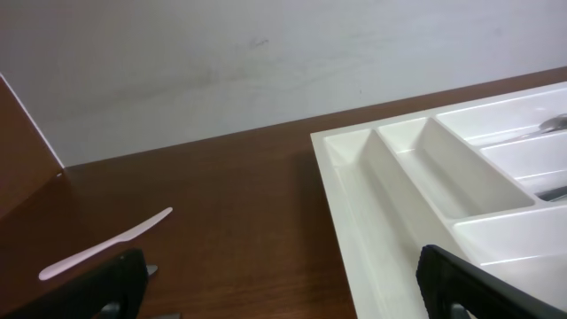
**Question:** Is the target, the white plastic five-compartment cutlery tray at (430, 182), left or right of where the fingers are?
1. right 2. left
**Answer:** 1

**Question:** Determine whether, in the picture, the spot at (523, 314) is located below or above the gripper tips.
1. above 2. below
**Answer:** 2

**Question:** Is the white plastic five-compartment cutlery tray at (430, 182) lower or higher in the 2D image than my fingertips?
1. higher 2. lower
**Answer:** 1

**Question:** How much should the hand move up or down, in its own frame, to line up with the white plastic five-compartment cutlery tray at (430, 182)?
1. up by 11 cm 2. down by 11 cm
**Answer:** 2

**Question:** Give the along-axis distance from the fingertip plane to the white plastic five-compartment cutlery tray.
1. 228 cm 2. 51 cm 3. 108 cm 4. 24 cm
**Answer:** 4

